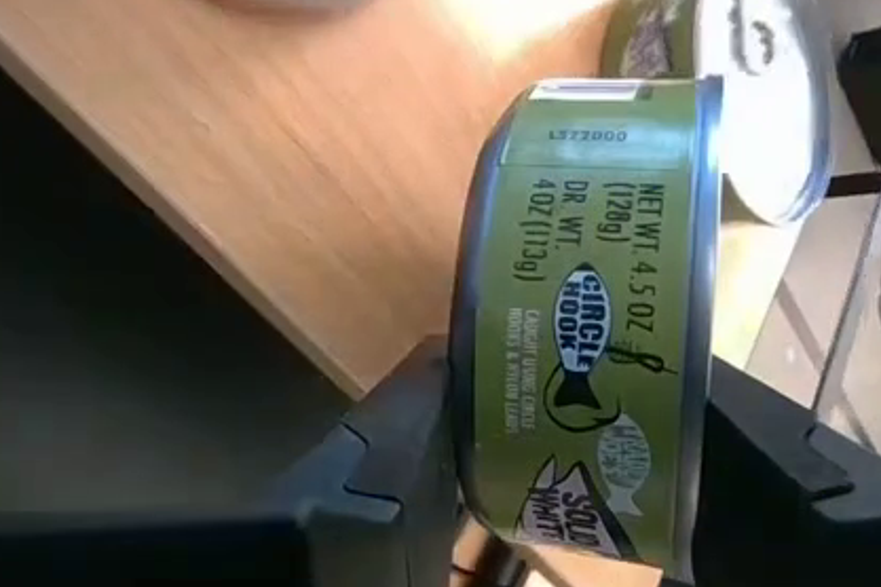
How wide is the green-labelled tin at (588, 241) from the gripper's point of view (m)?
Roughly 0.032 metres
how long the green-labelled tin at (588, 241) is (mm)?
Roughly 64 millimetres
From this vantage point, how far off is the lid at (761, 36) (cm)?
Roughly 20.8 centimetres
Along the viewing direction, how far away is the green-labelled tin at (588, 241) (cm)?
Roughly 8.4 centimetres
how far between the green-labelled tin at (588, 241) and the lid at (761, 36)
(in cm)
Roughly 15.6 centimetres
